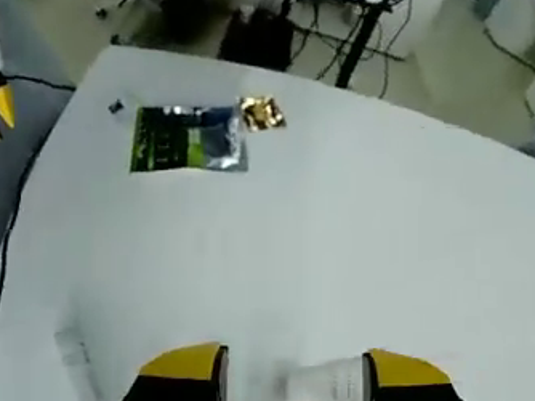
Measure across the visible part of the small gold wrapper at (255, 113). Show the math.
True size ≈ 6.0 cm
Edge pixels: (242, 116), (280, 109)
Apparent size = √((280 - 242)² + (116 - 109)²) = 39 px
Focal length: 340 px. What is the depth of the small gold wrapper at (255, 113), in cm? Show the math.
Depth = focal length × true size / apparent size = 340 × 6.0 / 39 = 52.3 cm
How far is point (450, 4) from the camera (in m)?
3.061
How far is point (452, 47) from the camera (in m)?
2.431
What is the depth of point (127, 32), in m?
1.550
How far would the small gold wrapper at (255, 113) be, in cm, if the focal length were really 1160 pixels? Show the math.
Depth = focal length × true size / apparent size = 1160 × 6.0 / 39 = 178.5 cm
